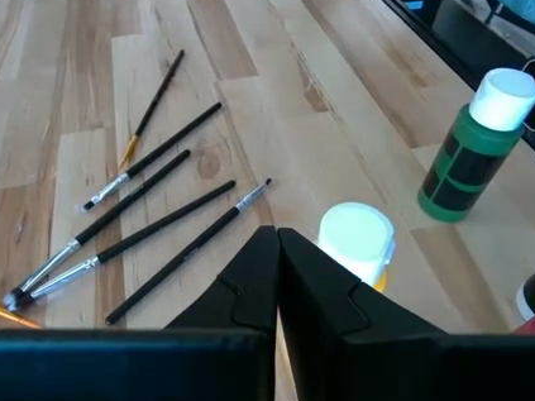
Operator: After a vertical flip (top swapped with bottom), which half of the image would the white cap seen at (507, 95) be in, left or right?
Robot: right
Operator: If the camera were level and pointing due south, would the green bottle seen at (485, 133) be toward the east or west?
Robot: west
